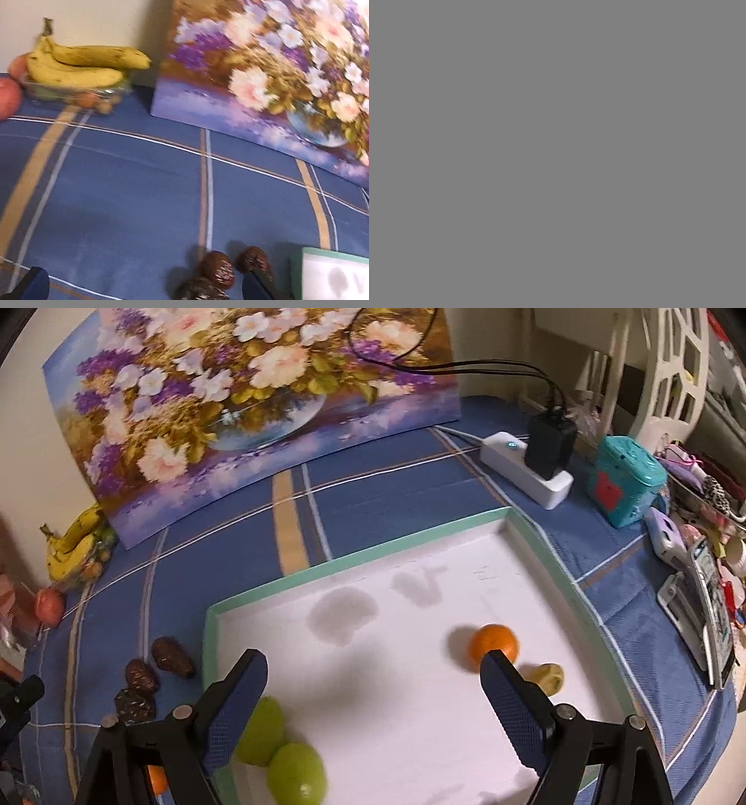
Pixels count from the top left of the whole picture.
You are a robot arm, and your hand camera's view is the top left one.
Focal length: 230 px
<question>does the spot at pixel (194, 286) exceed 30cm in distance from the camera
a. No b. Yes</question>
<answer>a.</answer>
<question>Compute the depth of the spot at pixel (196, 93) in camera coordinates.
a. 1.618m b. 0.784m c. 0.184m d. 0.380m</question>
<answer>d.</answer>
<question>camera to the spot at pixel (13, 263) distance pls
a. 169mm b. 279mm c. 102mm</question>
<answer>a.</answer>
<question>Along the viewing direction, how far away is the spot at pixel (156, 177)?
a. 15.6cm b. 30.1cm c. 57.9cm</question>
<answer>b.</answer>
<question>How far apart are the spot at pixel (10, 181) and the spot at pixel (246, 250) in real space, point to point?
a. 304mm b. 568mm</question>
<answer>a.</answer>
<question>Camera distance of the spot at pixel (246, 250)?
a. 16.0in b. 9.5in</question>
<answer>b.</answer>
